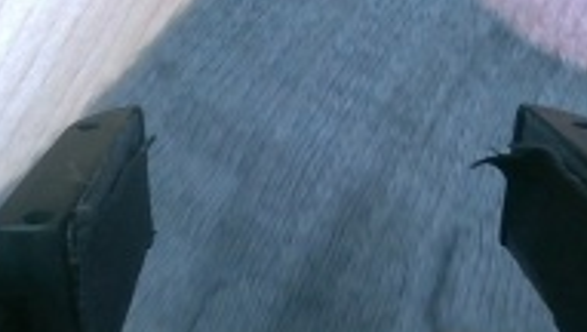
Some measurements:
> Depth reading at the glove at (373, 155)? Answer in a sentence.
From where the picture was taken, the glove at (373, 155) is about 6.1 in away.
> At what distance from the camera does the point at (394, 112) appear? Answer in a sentence.
Along the camera's viewing axis, the point at (394, 112) is 6.2 in out.
> If I'm looking through this camera, how far away is the point at (533, 330)? Answer in a sentence.
Along the camera's viewing axis, the point at (533, 330) is 5.8 in out.
> Find the depth of the point at (554, 47). Answer in a sentence.
In camera coordinates, the point at (554, 47) has a depth of 6.9 in.
> I'm wondering how far the point at (281, 38) is from the glove at (373, 155). Answer in a sentence.
The glove at (373, 155) and the point at (281, 38) are 1.4 in apart.
> Work out how far the point at (563, 47) is from the camera's viewpoint. Answer in a sentence.
From where the picture was taken, the point at (563, 47) is about 6.9 in away.
> Find out if the point at (281, 38) is farther than 4.5 in from the camera
Yes or no?
Yes.
